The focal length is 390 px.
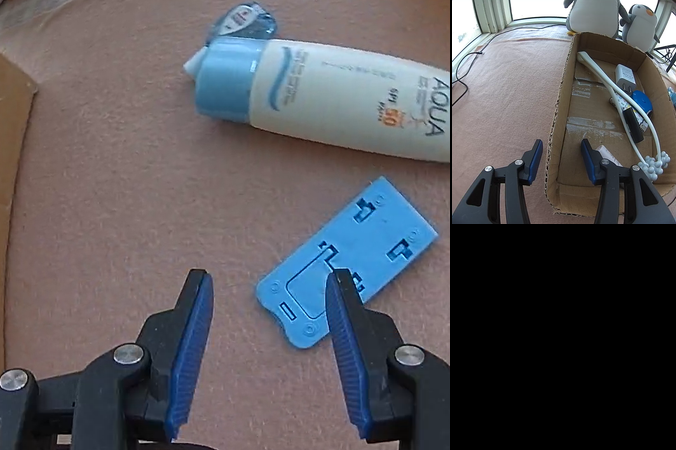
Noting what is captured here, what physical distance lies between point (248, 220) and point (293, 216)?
2.1 cm

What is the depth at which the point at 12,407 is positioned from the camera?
6.5 centimetres

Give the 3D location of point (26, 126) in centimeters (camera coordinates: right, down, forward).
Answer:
(-14.5, -6.6, 25.2)

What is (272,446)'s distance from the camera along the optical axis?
6.29 inches

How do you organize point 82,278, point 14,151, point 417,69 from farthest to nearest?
point 14,151 > point 82,278 > point 417,69

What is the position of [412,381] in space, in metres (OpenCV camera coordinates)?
(0.037, 0.033, 0.069)

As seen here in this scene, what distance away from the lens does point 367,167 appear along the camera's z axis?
0.17 metres

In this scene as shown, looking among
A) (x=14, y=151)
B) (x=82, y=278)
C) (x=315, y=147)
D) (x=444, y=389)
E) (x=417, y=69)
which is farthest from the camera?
(x=14, y=151)

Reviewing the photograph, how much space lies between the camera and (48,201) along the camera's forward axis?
229 mm

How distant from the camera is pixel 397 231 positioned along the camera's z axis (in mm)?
155

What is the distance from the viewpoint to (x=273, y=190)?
18.4cm

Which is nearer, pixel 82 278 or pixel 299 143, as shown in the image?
pixel 299 143

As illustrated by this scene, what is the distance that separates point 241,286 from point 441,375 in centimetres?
11.7

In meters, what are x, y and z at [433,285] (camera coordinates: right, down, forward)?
(0.089, 0.029, 0.151)

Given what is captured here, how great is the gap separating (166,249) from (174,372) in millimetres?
121

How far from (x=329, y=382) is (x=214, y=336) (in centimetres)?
5.6

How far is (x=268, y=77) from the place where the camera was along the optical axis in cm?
16.5

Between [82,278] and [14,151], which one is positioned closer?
[82,278]

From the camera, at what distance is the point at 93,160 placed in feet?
0.73

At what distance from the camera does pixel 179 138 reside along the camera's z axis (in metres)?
0.21

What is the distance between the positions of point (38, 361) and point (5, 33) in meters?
0.29

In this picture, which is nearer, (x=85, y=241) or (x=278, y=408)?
(x=278, y=408)

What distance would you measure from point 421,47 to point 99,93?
0.20 metres
